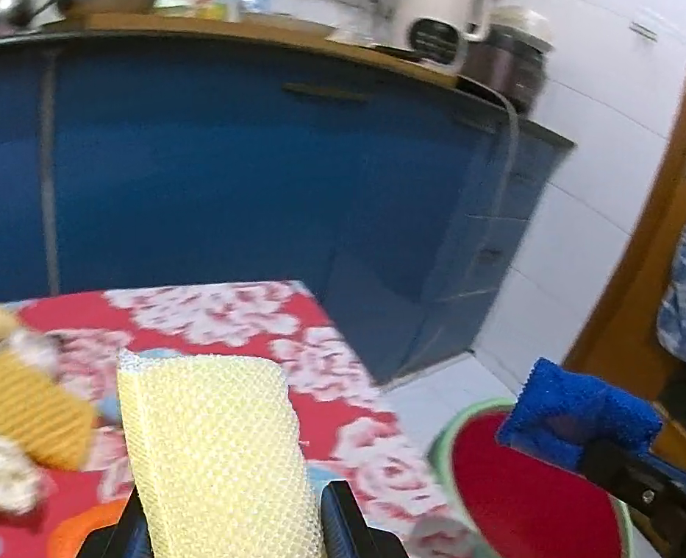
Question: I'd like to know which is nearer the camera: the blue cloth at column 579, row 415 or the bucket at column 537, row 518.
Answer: blue cloth

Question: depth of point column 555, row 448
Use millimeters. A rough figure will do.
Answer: 173

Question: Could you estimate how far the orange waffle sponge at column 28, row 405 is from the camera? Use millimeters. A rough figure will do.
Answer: 218

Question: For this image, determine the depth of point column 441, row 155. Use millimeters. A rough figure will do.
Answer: 857

